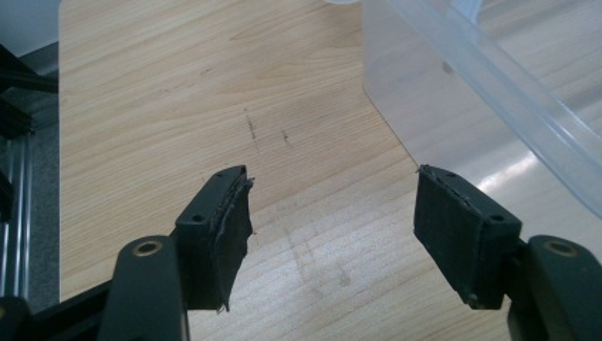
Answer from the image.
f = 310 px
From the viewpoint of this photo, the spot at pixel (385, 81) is 0.18 m away.
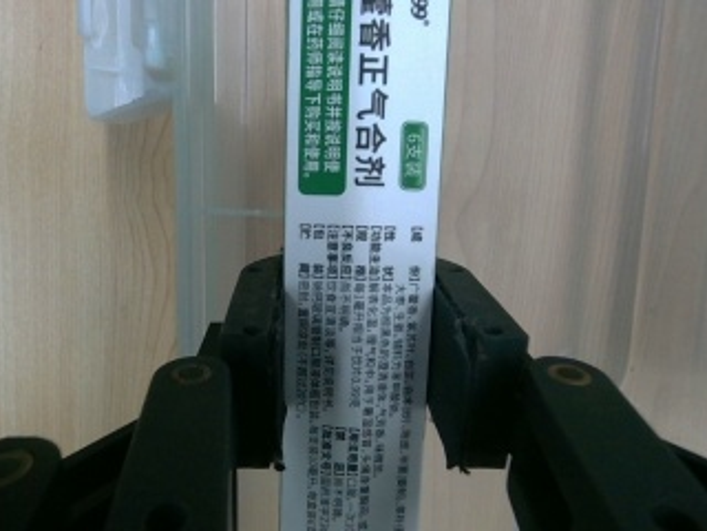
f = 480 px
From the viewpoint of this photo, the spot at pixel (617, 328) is 0.23 m away.
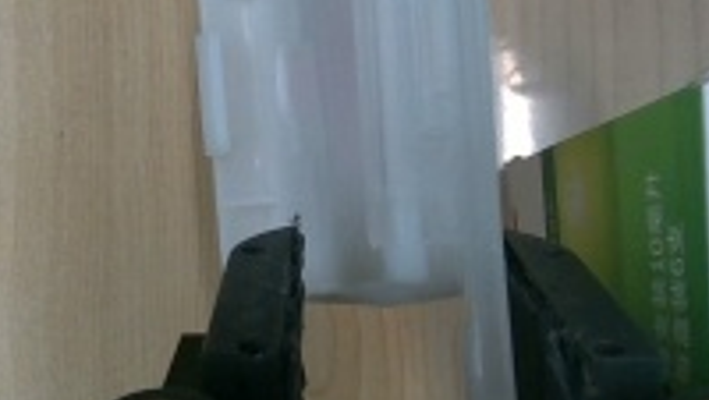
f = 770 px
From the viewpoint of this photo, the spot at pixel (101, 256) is 0.18 m away.
